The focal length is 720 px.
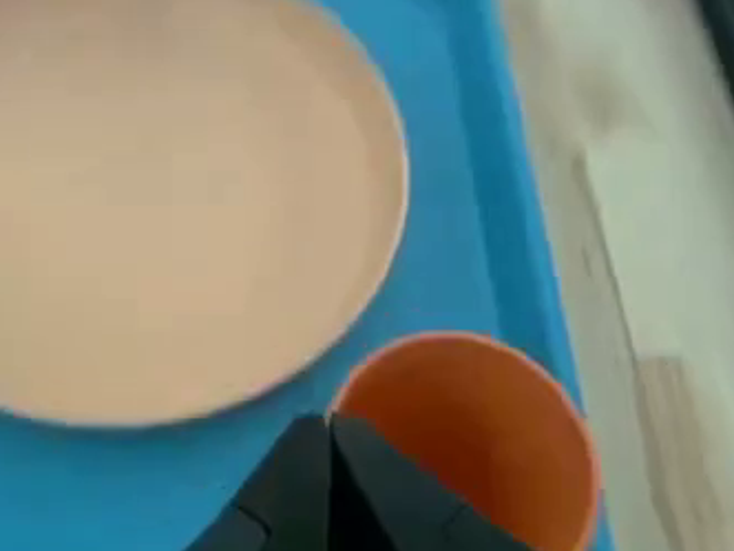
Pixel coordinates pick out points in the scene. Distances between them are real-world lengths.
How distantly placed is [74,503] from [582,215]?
0.855 ft

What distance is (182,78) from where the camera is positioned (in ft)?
1.143

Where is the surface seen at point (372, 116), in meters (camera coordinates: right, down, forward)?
(0.001, -0.072, 0.341)

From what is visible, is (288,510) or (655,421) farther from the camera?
(655,421)

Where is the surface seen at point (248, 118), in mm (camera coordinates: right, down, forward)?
(-57, -74, 346)

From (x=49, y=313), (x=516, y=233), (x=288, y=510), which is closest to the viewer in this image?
(x=288, y=510)

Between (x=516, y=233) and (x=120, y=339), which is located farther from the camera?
(x=516, y=233)

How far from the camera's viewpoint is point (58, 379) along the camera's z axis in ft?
0.883

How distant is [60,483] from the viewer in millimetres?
256

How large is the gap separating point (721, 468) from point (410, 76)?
228mm

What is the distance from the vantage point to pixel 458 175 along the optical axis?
1.183 feet

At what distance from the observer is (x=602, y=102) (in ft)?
1.316

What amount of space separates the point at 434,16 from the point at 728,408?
24.0 cm

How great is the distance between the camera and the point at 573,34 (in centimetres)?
42.1

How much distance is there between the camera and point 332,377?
299mm

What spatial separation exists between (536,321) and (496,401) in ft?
0.327

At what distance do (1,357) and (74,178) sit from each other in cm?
9.0

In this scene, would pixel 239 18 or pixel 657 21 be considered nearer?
pixel 239 18

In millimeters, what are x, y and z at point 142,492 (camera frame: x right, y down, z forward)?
(-84, 82, 261)

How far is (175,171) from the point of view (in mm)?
327

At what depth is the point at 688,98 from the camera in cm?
41.4

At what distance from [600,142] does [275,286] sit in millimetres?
186

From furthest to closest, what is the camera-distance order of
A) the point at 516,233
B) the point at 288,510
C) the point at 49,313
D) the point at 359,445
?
the point at 516,233 > the point at 49,313 > the point at 359,445 > the point at 288,510
